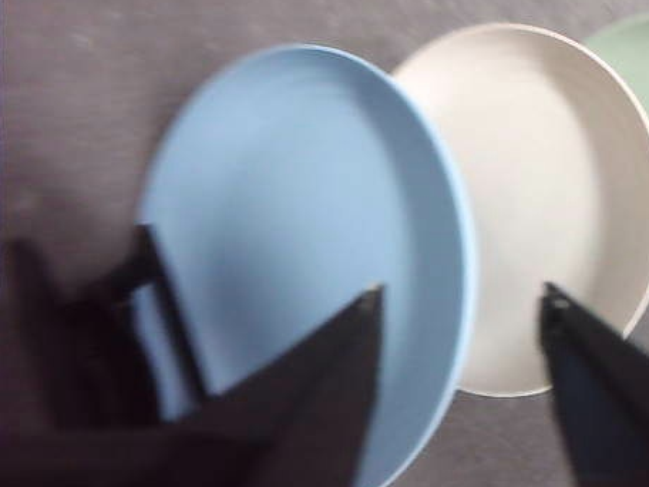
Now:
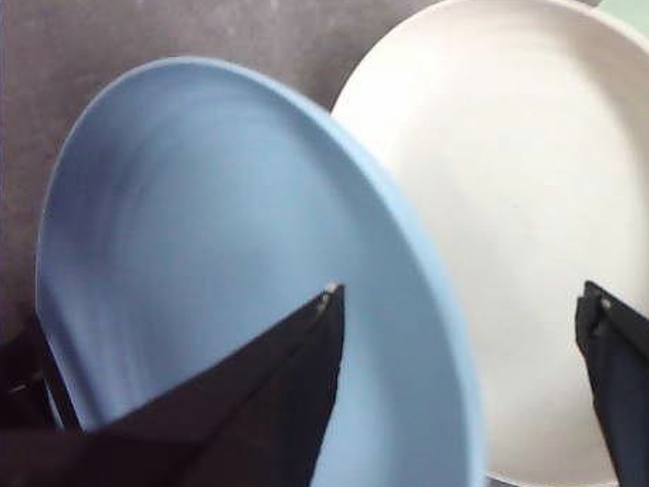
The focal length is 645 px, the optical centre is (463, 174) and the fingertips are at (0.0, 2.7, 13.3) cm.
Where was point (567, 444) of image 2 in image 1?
[521, 365]
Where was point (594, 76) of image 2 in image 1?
[566, 88]
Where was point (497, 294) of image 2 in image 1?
[482, 261]
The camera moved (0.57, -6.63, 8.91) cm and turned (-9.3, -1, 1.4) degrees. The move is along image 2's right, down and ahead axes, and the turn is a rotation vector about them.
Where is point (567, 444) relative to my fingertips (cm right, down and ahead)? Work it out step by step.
Same point in image 1: (521, 365)
Lens distortion: small
Corrected for the turn = (521, 365) rotated by (9.3, 1, -1.4) degrees = (534, 254)
Shift in y = 254 - 444 = -190 px
Pixels from centre = 254 - 174 = 80 px
Depth = (focal length * move down - pixels from centre * move ahead) / shift = (645 * (-6.63) - 80 * 8.91) / (-190) = (-4276.35 - 712.8) / (-190) = -4989.15 / (-190) = 26.3 cm
Right of the camera = (x - centre x) * depth / focal length = (567 - 463) * 26.3 / 645 = 4.2 cm
Down from the camera = (y - centre y) * depth / focal length = (444 - 174) * 26.3 / 645 = 11.0 cm
From the fingertips = (right, down, depth) - fingertips = (4.2, 11.0, 26.3) - (0.0, 2.7, 13.3) = (4.2, 8.3, 13.0) cm
Would closing now pinch that exact spot? no
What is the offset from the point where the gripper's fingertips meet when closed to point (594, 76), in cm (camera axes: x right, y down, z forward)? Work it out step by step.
Same point in image 1: (566, 88)
Lens distortion: small
Corrected for the turn = (566, 88) rotated by (9.3, 1, -1.4) degrees = (578, -25)
Shift in y = -25 - 76 = -101 px
Pixels from centre = -25 - 174 = -199 px
Depth = (focal length * move down - pixels from centre * move ahead) / shift = (645 * (-6.63) - (-199) * 8.91) / (-101) = (-4276.35 - (-1773.09)) / (-101) = -2503.26 / (-101) = 24.8 cm
Right of the camera = (x - centre x) * depth / focal length = (594 - 463) * 24.8 / 645 = 5.0 cm
Down from the camera = (y - centre y) * depth / focal length = (76 - 174) * 24.8 / 645 = -3.8 cm
From the fingertips = (right, down, depth) - fingertips = (5.0, -3.8, 24.8) - (0.0, 2.7, 13.3) = (5.0, -6.5, 11.5) cm
Would closing now pinch that exact spot? no
